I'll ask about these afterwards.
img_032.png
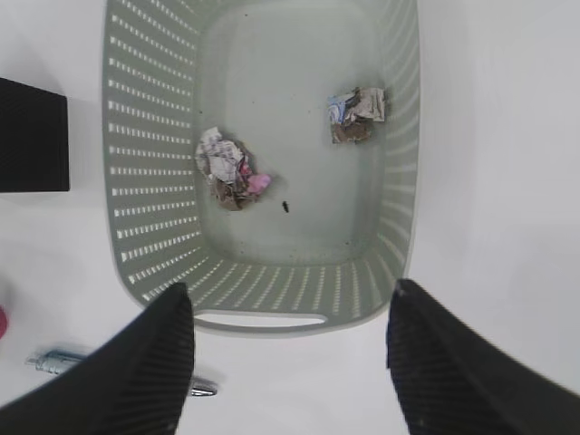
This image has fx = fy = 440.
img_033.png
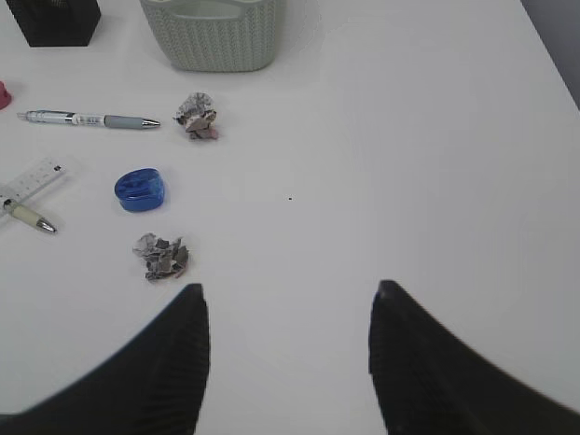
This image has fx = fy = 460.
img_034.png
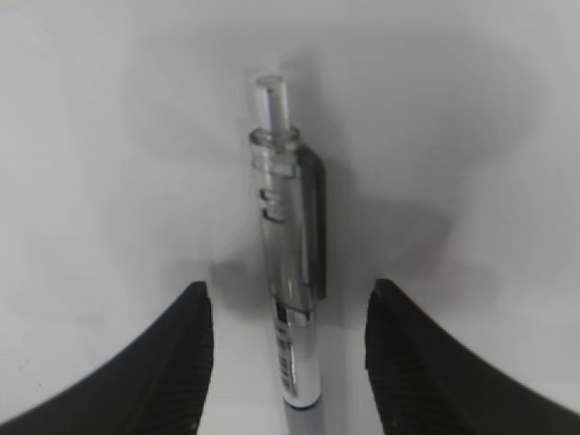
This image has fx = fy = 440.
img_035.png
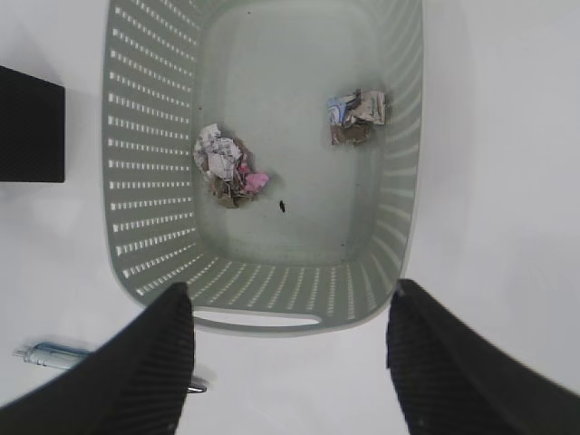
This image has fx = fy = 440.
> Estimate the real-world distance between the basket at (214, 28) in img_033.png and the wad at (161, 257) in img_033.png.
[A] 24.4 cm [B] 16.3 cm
A
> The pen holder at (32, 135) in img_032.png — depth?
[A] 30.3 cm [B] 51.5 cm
A
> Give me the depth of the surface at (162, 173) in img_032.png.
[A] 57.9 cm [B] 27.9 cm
B
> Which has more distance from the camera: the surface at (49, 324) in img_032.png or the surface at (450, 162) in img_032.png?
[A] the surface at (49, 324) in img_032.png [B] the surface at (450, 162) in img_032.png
A
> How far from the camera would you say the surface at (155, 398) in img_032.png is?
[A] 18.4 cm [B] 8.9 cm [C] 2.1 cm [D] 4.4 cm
B
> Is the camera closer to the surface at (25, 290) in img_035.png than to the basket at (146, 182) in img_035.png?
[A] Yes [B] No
B
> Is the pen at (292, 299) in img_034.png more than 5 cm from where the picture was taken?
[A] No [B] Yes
B
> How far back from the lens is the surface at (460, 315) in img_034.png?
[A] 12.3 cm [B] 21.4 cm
A
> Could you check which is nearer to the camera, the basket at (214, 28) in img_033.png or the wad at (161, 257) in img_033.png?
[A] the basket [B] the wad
B
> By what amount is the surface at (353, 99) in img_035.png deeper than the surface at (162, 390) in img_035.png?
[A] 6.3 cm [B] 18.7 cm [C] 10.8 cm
B
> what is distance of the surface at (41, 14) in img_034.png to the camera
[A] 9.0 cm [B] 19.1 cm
A
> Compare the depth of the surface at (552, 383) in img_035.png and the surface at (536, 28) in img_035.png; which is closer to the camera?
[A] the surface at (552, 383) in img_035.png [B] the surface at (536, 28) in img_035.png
A
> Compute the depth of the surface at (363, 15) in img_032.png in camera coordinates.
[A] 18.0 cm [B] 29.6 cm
B
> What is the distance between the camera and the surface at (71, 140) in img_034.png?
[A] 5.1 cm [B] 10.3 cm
B
